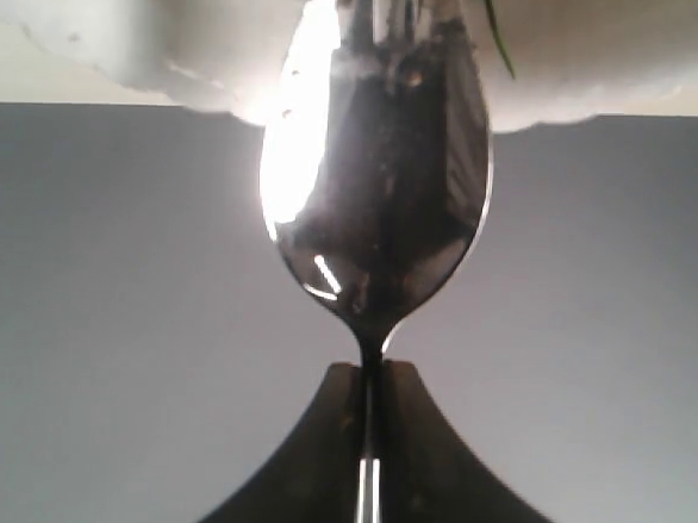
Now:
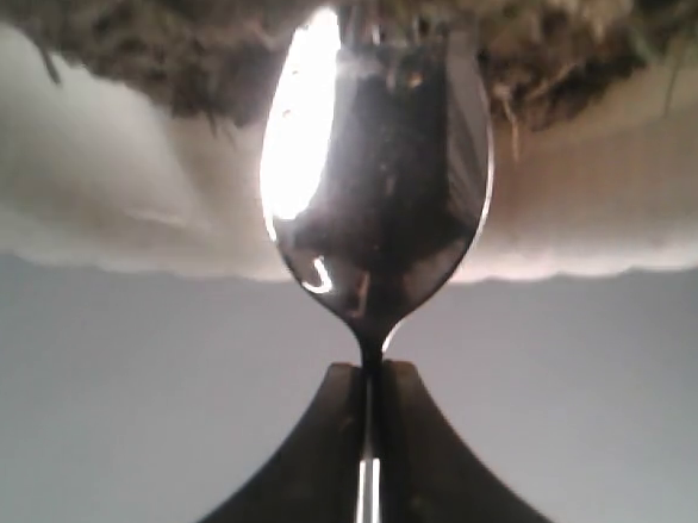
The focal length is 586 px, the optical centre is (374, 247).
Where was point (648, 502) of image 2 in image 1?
[676, 440]
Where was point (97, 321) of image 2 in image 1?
[132, 268]
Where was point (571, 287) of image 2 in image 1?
[599, 230]
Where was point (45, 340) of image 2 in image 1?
[84, 287]
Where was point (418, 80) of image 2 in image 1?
moved
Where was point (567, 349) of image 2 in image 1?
[595, 292]
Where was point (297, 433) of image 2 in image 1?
on the gripper
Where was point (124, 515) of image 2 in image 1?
[166, 452]
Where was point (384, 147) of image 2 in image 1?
moved
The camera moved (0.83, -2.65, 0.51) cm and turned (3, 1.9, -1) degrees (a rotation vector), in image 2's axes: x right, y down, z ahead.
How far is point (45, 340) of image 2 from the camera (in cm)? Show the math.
Match in image 1: (84, 287)
Lens distortion: small
Without the rotation = (84, 287) rotated by (-3, -1.9, 1) degrees = (57, 314)
Parallax in y = 314 − 340 = -26 px
Pixels from centre = 314 − 247 = 67 px
Depth = (focal length × move down − pixels from centre × move ahead) / parallax = (586 × (-2.65) − 67 × 0.51) / (-26) = (-1552.9 − 34.17) / (-26) = -1587.07 / (-26) = 61.0 cm
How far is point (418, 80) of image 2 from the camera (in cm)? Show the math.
Match in image 1: it moved, so can't triangulate
Estimated depth ≈ 10.1 cm
